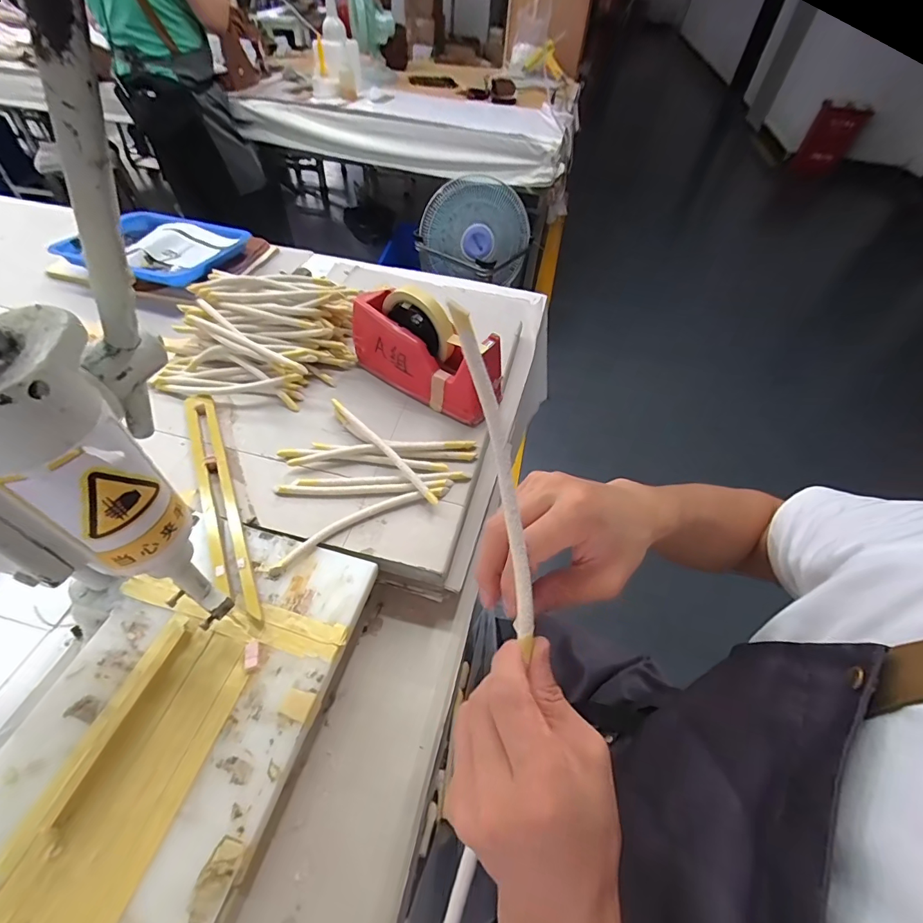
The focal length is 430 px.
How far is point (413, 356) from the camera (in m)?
0.506
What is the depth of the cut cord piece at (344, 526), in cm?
43.6
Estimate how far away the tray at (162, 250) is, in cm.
80.6
